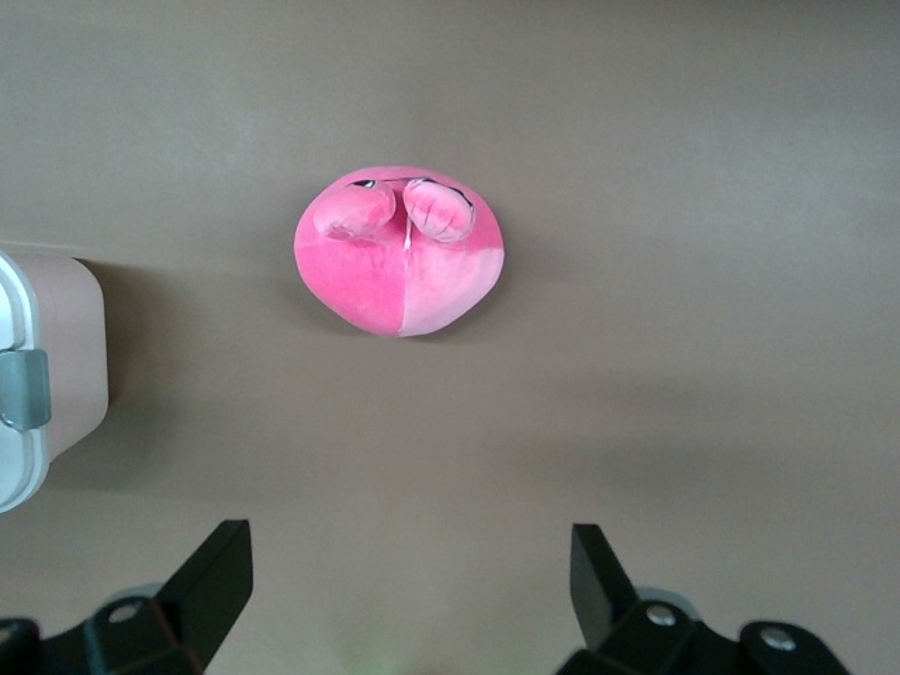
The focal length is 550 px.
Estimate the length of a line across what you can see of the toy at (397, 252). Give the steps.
True size ≈ 18.6 cm
Edge pixels: (294, 252), (504, 252)
Size in pixels = 504 - 294 = 210 px
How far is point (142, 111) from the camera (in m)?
0.536
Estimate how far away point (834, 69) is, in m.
0.536
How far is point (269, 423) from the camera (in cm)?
60.1
